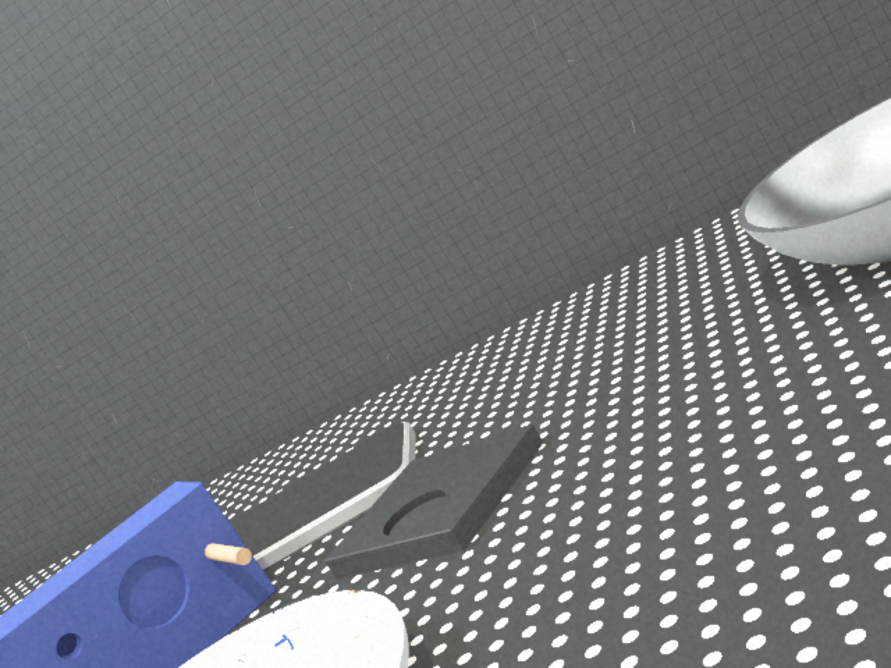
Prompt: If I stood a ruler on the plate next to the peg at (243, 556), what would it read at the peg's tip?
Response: 32 millimetres

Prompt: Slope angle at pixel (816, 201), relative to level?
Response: 48°

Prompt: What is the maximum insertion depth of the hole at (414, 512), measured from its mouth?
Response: 3 millimetres

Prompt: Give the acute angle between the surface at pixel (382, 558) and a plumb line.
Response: 0°

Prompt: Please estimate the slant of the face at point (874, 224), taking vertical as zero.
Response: 24°

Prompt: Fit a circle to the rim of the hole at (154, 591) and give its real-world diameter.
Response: 26 millimetres

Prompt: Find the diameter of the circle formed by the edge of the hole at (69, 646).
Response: 9 millimetres

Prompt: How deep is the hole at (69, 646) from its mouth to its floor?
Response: 9 millimetres

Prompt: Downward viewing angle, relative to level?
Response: 12°

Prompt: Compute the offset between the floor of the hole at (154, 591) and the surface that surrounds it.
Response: 4 millimetres

